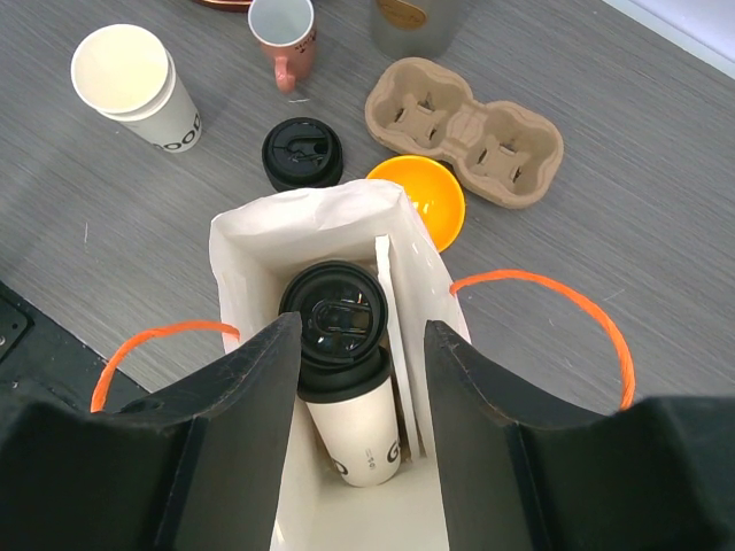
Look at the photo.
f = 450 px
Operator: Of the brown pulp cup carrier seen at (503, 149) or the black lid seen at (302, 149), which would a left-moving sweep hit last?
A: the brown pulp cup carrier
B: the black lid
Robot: B
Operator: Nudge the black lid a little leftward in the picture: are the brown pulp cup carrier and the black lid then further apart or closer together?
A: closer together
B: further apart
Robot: B
